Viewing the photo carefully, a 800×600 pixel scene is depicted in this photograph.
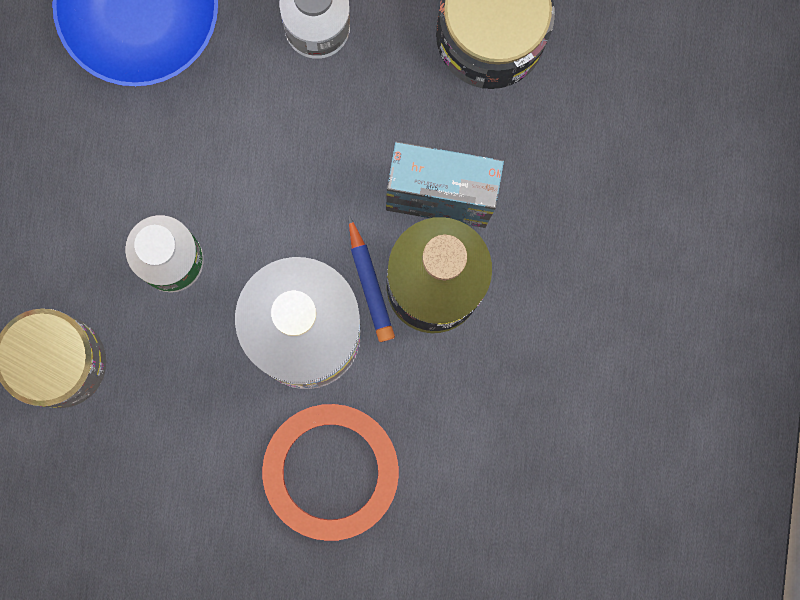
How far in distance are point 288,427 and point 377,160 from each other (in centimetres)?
22.8

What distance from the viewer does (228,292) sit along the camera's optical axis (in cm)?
190.6

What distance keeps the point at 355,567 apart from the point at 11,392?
1.027 ft

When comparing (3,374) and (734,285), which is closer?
(3,374)

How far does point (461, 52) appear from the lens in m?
1.82

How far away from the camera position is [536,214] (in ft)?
6.28

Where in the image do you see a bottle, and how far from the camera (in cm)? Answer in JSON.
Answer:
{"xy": [299, 322], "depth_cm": 159.4}

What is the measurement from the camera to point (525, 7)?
180.1cm

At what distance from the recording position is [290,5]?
5.928ft

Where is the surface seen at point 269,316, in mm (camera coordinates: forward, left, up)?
(1623, 90, -11)

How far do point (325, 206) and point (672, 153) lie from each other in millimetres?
284

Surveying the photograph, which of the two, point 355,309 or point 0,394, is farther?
point 0,394

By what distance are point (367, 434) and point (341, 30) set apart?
1.047 ft

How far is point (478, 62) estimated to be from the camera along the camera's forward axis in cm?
181.6

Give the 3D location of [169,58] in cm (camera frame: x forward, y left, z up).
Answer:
(190.5, 18.6, 19.4)

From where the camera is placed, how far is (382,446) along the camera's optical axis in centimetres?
187.6

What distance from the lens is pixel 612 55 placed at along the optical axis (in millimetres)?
1922
